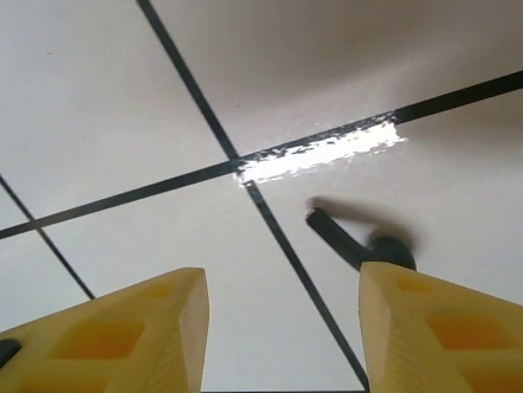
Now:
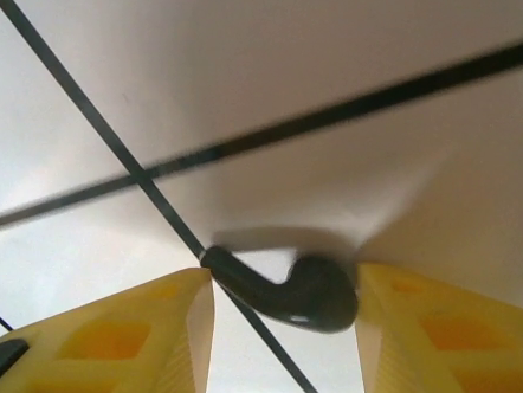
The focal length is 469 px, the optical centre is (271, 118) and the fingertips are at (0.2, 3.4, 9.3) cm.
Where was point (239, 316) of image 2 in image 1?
[303, 290]
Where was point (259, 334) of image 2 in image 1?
[317, 307]
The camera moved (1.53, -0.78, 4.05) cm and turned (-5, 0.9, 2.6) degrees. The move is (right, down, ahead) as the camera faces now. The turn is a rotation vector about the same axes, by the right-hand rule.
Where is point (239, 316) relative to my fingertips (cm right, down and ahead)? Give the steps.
Same point in image 1: (303, 290)
Lens distortion: small
Without the rotation = (303, 290) rotated by (5, -0.9, -2.6) degrees = (301, 243)
Disparity in y = 243 - 316 = -73 px
Pixels from centre = 243 - 118 = 125 px
Depth = (focal length · move down - pixels from centre · move ahead) / disparity = (469 · (-0.78) - 125 · 4.05) / (-73) = (-365.82 - 506.25) / (-73) = -872.07 / (-73) = 11.9 cm
Right of the camera = (x - centre x) · depth / focal length = (239 - 271) · 11.9 / 469 = -0.8 cm
Down from the camera = (y - centre y) · depth / focal length = (316 - 118) · 11.9 / 469 = 5.0 cm
Offset = (right, down, depth) - fingertips = (-0.8, 5.0, 11.9) - (0.2, 3.4, 9.3) = (-1.0, 1.6, 2.6) cm
Would the fingertips close on that exact spot? no
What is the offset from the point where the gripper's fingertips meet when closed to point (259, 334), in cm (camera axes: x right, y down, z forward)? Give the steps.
Same point in image 1: (317, 307)
Lens distortion: small
Without the rotation = (317, 307) rotated by (5, -0.9, -2.6) degrees = (316, 259)
Disparity in y = 259 - 334 = -75 px
Pixels from centre = 259 - 118 = 141 px
Depth = (focal length · move down - pixels from centre · move ahead) / disparity = (469 · (-0.78) - 141 · 4.05) / (-75) = (-365.82 - 571.05) / (-75) = -936.87 / (-75) = 12.5 cm
Right of the camera = (x - centre x) · depth / focal length = (259 - 271) · 12.5 / 469 = -0.3 cm
Down from the camera = (y - centre y) · depth / focal length = (334 - 118) · 12.5 / 469 = 5.8 cm
Offset = (right, down, depth) - fingertips = (-0.3, 5.8, 12.5) - (0.2, 3.4, 9.3) = (-0.5, 2.4, 3.2) cm
Would the fingertips close on that exact spot? no
